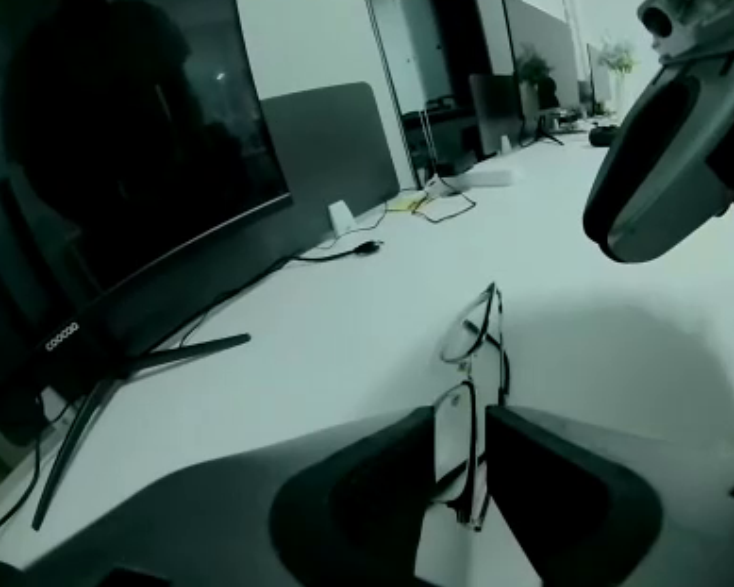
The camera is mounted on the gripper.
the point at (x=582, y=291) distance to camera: 0.19 m
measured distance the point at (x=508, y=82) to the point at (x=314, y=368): 1.03 m
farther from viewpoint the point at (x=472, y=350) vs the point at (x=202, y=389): The point at (x=202, y=389)
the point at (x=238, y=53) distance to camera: 0.29 m
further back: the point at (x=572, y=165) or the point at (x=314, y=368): The point at (x=572, y=165)
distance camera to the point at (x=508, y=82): 0.73 m
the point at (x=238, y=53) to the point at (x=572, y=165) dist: 0.66 m
